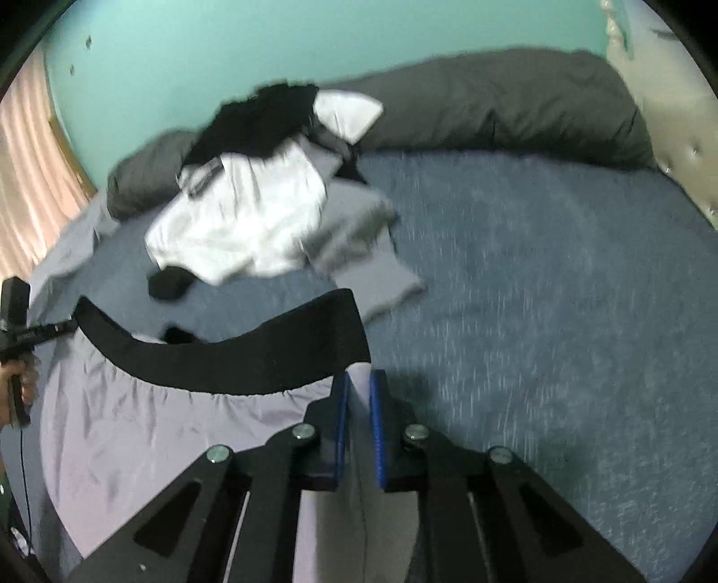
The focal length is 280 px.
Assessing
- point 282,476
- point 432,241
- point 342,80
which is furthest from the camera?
point 342,80

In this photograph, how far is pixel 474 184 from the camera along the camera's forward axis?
0.392 metres

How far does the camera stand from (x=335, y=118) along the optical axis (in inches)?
19.36

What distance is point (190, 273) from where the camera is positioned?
37.5 centimetres

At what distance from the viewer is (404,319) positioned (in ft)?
0.879

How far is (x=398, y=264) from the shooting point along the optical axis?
1.010 ft

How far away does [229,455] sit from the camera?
66 mm

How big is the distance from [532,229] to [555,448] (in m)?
0.270

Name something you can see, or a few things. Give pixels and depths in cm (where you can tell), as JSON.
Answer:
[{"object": "wide black waistband", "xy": [234, 354]}, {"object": "blue-grey bed", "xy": [539, 292], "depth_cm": 24.6}]

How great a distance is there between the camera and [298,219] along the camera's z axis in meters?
0.350

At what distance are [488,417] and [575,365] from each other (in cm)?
9.7

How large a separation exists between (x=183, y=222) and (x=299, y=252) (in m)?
0.298

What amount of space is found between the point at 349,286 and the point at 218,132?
19.26 inches

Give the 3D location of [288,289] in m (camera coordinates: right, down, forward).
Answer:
(-0.083, -0.025, 0.328)

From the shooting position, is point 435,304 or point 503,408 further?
point 435,304

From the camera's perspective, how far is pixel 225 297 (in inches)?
13.60

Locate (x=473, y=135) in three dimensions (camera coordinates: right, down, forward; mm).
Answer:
(229, -343, 433)

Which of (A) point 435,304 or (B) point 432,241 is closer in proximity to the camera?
(A) point 435,304
